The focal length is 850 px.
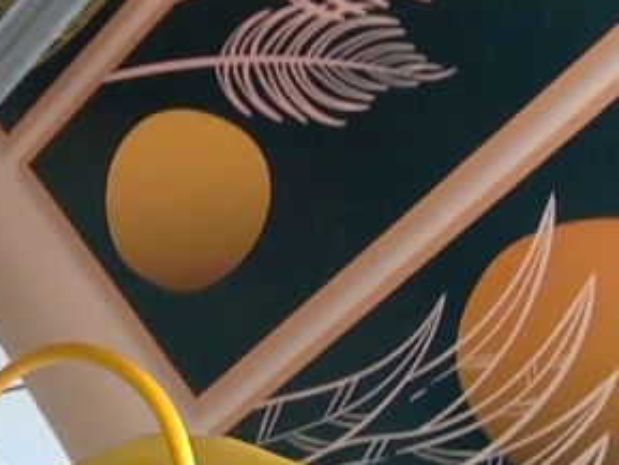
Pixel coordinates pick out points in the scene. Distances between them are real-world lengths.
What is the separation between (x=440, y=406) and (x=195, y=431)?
231 mm

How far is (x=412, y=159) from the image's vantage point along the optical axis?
2.476 feet

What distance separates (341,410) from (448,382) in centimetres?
9.7

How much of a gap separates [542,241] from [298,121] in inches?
9.16

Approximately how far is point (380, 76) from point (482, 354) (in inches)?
9.91

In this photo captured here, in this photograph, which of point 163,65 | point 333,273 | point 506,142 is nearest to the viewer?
point 506,142

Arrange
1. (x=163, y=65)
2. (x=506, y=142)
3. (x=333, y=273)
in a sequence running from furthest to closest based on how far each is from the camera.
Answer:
1. (x=163, y=65)
2. (x=333, y=273)
3. (x=506, y=142)

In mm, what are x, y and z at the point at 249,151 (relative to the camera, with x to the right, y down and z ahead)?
(-58, -77, 802)

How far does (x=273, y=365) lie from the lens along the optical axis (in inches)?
31.29

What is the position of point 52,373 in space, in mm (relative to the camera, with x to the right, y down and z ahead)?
(-263, 146, 852)

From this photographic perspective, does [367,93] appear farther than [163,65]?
No

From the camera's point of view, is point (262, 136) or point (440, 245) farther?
point (262, 136)

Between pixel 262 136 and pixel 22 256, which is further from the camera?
pixel 22 256

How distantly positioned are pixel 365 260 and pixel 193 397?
0.700ft

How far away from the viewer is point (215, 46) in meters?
0.81

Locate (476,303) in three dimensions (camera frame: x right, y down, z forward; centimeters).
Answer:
(13.5, 5.7, 73.9)

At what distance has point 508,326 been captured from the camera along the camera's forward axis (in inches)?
28.76

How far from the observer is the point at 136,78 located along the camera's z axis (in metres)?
0.84

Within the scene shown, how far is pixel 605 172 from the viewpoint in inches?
27.82

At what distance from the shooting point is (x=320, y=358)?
78.1cm

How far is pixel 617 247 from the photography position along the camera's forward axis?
2.313ft

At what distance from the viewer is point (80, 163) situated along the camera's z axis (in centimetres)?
85.9

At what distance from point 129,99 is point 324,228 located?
242 mm
